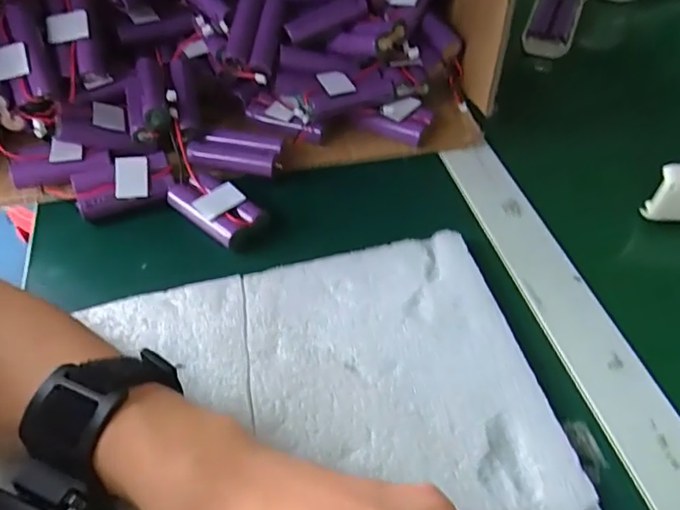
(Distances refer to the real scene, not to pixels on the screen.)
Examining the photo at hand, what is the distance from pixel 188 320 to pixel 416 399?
13.6 centimetres

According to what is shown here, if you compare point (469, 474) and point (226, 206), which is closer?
point (469, 474)

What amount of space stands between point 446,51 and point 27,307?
1.090 ft

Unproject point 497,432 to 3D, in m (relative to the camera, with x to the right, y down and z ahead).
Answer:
(0.077, 0.087, 0.256)

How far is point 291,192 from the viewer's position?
0.377 metres

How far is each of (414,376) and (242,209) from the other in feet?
0.531

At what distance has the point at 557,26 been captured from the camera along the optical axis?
49.2 cm

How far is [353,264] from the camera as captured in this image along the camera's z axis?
32.4cm

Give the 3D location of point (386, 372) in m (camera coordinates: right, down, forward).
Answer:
(0.025, 0.062, 0.278)

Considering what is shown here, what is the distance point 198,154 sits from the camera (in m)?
0.381

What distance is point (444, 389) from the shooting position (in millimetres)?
269

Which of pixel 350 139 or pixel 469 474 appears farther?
pixel 350 139

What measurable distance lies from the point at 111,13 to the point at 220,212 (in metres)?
0.190

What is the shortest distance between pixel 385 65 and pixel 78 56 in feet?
0.753

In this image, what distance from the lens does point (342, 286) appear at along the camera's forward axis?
315 millimetres

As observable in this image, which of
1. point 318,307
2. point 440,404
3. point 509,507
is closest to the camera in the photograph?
point 509,507

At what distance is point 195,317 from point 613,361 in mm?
236

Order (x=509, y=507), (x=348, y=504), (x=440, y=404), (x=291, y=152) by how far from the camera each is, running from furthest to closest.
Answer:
(x=291, y=152) > (x=440, y=404) > (x=509, y=507) > (x=348, y=504)

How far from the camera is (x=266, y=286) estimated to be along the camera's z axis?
31.5 cm

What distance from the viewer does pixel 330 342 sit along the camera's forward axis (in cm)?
29.0

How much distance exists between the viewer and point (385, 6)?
41.8 centimetres

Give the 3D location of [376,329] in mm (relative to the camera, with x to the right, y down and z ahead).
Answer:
(20, 42, 293)

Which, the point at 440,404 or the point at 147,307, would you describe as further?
the point at 147,307
